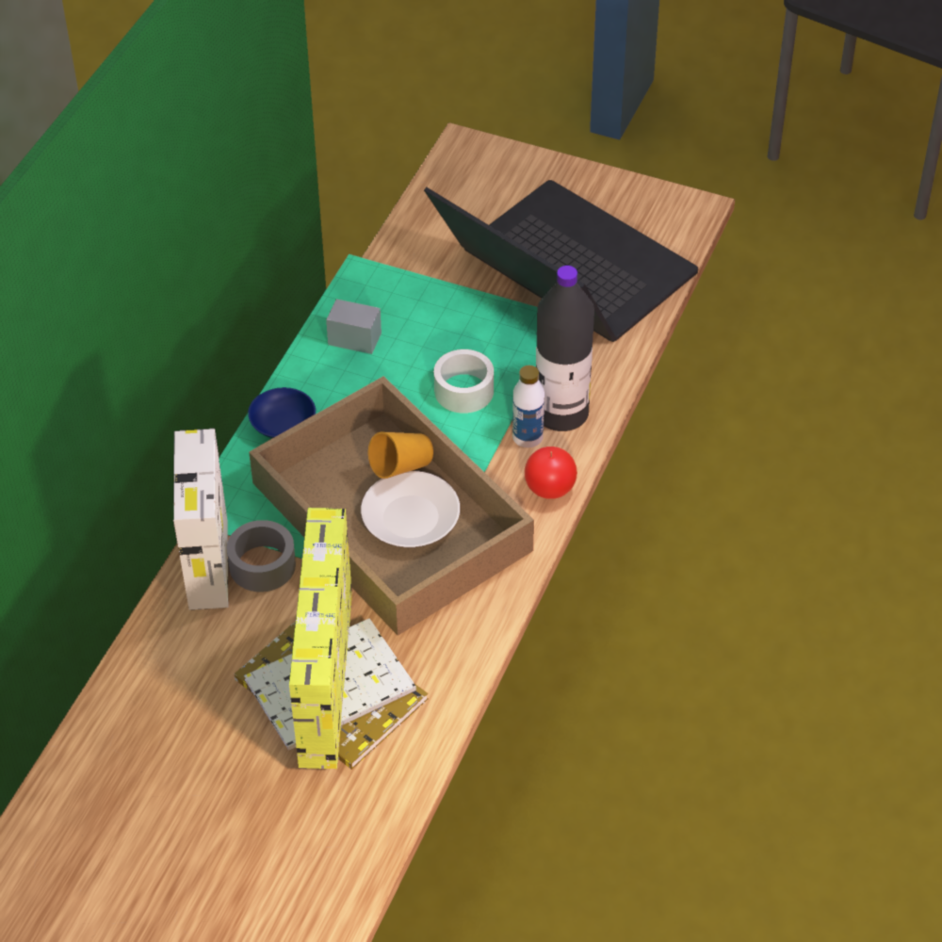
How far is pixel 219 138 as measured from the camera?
376.7 cm

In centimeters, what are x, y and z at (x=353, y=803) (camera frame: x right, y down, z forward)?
(-16.4, 46.4, 304.5)

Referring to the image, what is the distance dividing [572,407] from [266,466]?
1.631ft

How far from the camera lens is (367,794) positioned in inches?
120.25

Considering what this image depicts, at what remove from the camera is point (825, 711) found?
4.114 meters

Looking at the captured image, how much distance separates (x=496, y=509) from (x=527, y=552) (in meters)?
0.082

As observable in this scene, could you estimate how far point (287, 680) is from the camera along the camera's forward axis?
3.153 m

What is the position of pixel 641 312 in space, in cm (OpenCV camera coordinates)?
(28.7, -26.7, 365.9)

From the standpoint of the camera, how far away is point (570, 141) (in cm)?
518.8

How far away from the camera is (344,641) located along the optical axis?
313.0cm

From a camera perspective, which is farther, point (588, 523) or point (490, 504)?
point (588, 523)

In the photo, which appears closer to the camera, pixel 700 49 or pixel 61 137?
pixel 61 137

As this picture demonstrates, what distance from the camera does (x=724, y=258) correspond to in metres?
4.923

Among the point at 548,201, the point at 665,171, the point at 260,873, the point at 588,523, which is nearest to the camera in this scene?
the point at 260,873

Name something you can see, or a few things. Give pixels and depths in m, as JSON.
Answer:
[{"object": "laptop", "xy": [577, 241], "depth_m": 3.773}, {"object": "block", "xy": [353, 326], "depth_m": 3.573}]

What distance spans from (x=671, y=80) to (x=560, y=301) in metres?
2.172

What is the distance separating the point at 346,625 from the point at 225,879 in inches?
16.21

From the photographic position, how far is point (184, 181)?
12.084 feet
